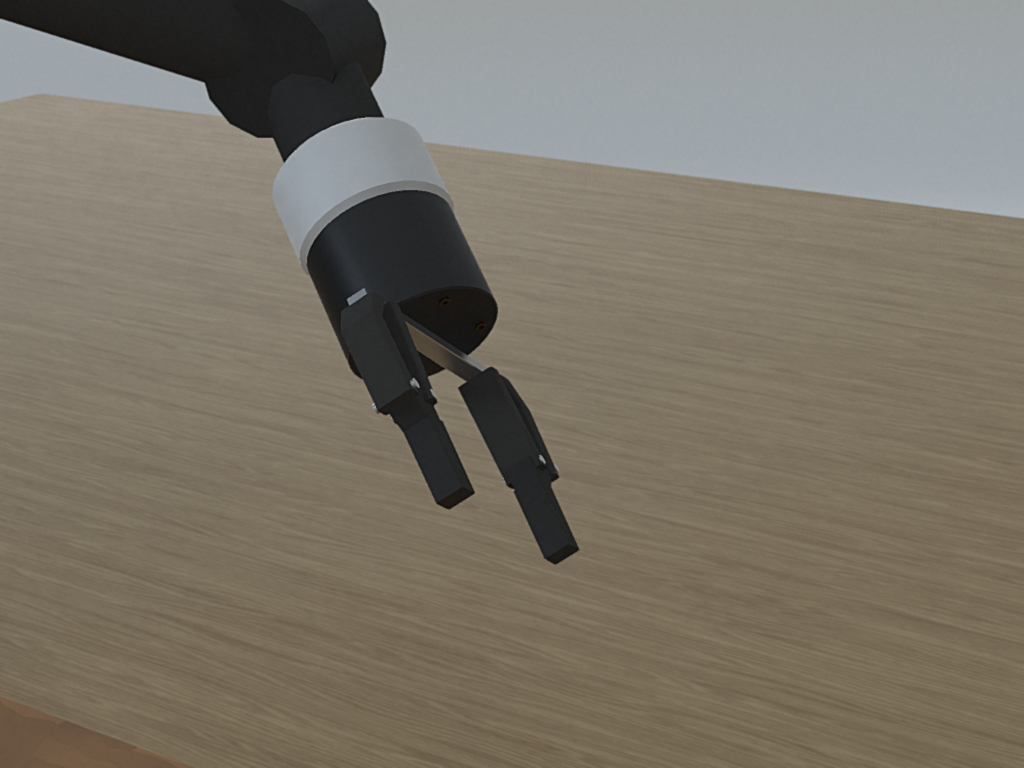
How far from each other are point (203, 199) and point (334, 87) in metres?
4.949

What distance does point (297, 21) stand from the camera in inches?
38.84

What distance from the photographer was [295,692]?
3.014 m

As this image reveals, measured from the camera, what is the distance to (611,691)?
298.4 cm

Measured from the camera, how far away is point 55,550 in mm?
3536

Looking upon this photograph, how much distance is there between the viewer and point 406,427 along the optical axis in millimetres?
873

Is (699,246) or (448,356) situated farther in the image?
(699,246)

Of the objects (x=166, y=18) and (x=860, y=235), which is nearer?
(x=166, y=18)

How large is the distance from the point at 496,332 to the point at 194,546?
1.235m

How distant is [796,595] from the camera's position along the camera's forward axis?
3.268m

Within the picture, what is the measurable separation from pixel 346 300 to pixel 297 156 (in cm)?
7.4

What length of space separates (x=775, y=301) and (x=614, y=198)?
1055mm

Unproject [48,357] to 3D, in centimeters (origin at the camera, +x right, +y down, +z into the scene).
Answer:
(-96.2, -5.5, 454.6)

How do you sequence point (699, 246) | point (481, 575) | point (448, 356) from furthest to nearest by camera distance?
point (699, 246)
point (481, 575)
point (448, 356)

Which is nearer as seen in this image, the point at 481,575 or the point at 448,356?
the point at 448,356

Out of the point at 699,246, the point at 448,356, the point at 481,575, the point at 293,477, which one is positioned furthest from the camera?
the point at 699,246

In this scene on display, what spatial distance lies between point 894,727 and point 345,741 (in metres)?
0.718

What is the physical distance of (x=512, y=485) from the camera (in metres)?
0.965

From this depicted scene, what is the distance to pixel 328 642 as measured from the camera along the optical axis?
124.63 inches

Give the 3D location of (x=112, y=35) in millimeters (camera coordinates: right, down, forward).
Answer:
(-179, -156, 980)

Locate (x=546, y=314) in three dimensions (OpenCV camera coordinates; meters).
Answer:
(0.074, -0.150, 4.723)

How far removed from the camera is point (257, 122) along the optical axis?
1.007 metres

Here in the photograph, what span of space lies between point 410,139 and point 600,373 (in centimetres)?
335.3
